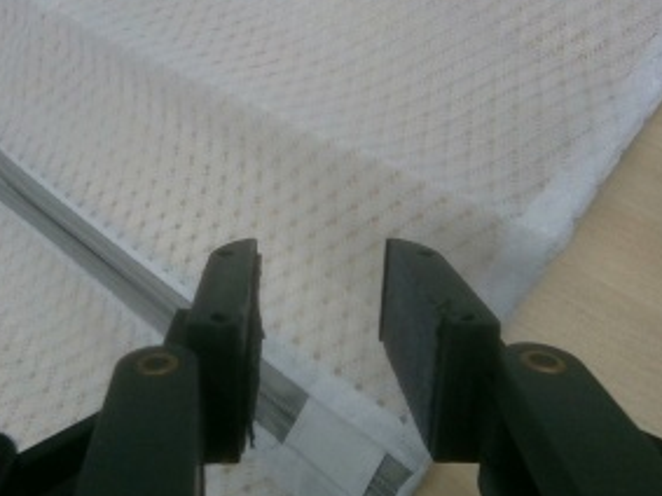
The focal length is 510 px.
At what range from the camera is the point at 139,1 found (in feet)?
0.67

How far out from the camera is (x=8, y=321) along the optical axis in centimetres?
16.4

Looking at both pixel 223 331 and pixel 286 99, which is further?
pixel 286 99

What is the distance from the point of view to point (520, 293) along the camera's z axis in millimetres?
138

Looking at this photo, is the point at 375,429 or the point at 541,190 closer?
the point at 375,429

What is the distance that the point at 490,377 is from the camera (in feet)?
0.25

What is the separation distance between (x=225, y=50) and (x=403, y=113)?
7.3 centimetres

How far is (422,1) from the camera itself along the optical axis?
0.607ft

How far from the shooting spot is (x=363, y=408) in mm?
129

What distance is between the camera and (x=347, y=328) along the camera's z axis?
0.14 meters

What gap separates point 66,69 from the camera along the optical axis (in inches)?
7.85

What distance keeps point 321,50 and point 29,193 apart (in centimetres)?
12.3

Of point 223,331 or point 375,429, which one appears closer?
point 223,331

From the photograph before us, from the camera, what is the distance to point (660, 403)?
13.9 cm

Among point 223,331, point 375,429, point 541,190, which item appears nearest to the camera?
point 223,331

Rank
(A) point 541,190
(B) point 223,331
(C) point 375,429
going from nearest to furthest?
(B) point 223,331 < (C) point 375,429 < (A) point 541,190

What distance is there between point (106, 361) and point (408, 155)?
4.61 inches

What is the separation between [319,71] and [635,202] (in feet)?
0.35

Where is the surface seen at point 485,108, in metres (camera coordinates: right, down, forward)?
(0.049, -0.045, 0.170)

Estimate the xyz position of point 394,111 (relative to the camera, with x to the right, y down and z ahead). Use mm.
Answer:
(21, -46, 174)

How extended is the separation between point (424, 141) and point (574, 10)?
2.61 inches

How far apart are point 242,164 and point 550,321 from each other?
107 mm

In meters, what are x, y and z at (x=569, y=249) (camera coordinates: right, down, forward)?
(0.067, 0.000, 0.153)
